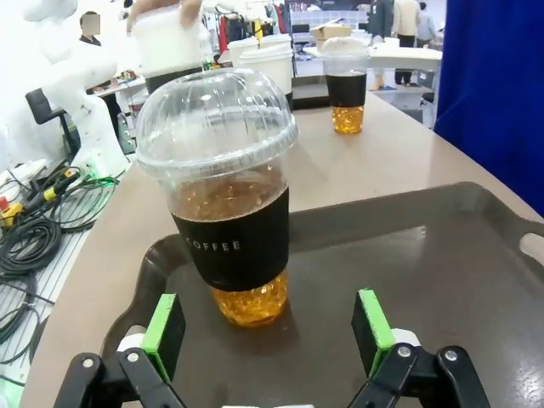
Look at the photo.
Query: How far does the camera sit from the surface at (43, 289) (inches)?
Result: approximately 19.1 in
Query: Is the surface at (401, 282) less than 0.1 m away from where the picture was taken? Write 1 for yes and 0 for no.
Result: 0
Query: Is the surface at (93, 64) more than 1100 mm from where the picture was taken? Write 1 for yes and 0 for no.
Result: 0
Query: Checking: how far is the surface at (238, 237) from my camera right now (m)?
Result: approximately 0.164 m
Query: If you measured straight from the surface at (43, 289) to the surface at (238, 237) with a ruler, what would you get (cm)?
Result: approximately 56.5 cm
